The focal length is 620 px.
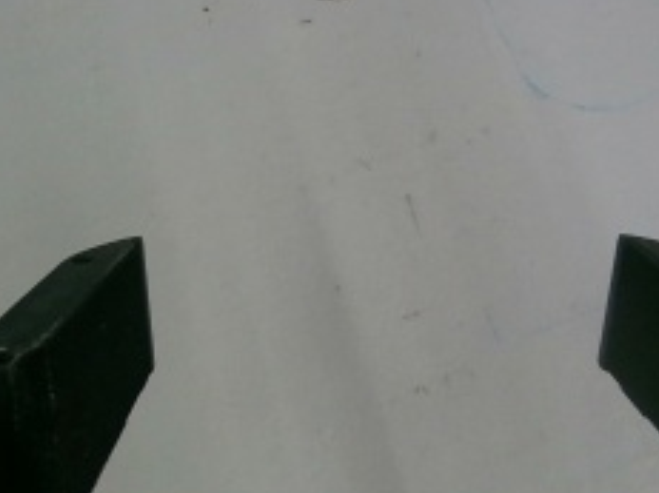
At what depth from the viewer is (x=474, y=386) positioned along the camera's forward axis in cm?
22.9

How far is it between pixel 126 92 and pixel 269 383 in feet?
0.413

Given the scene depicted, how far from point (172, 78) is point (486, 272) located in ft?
0.473

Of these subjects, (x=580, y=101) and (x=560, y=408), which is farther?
(x=580, y=101)

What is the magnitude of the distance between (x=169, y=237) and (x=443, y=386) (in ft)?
0.380

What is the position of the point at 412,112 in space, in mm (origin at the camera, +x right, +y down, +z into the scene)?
(33, -53, 247)

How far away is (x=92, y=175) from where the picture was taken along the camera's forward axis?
236 mm

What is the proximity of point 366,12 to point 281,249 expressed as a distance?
0.105 meters

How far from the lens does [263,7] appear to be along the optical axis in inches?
9.92

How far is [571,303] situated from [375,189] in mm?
87

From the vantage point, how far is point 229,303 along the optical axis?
0.230 meters

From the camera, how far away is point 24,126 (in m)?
0.238

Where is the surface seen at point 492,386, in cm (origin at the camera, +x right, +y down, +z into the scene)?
(6.0, 5.1, 23.0)

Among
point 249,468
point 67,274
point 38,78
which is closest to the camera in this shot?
point 67,274

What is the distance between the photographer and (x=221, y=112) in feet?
0.797

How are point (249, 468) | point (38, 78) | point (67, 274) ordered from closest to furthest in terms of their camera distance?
point (67, 274) → point (249, 468) → point (38, 78)

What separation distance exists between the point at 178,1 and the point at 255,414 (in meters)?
0.167

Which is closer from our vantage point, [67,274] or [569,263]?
[67,274]

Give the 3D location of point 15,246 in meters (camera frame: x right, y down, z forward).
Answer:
(-0.117, 0.000, 0.229)

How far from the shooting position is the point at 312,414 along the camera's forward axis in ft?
0.737

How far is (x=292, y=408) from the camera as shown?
0.225 meters

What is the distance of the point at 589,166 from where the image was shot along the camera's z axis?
0.811ft
